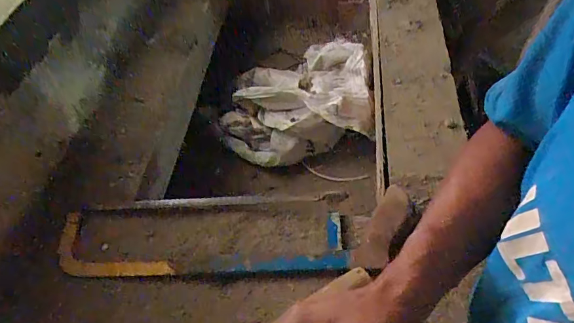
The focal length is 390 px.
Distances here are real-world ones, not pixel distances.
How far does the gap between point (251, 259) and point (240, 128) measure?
367mm

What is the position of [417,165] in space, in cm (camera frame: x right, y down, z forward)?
(18.2, 0.6, 54.0)

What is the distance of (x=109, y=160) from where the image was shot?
79.2cm

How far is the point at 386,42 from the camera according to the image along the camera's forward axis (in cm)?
69.1

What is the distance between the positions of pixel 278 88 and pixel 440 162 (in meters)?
0.345

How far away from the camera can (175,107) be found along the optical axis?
2.516ft

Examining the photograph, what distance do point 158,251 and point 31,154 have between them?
20.6 cm

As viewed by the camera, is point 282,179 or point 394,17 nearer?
point 394,17

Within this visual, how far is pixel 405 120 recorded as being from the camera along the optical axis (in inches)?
23.54

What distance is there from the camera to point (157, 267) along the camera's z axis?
48.4 cm

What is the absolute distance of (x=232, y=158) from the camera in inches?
32.23

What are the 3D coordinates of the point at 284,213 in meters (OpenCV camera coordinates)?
(-0.002, 0.068, 0.517)

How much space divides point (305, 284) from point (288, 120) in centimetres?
34.6

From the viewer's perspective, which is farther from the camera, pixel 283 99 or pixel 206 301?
pixel 283 99

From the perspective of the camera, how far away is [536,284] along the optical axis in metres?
0.242

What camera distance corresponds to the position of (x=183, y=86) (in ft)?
2.448

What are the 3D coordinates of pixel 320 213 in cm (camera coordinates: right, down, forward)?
(4.3, 6.7, 51.0)

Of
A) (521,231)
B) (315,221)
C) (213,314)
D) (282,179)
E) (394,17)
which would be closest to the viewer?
(521,231)

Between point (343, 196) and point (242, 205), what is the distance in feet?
0.438

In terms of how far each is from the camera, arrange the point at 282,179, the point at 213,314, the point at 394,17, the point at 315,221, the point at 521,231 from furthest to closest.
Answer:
1. the point at 282,179
2. the point at 394,17
3. the point at 315,221
4. the point at 213,314
5. the point at 521,231

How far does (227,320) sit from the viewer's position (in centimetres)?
44.7

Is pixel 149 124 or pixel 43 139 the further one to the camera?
pixel 149 124

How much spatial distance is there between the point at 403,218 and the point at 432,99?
0.763 feet
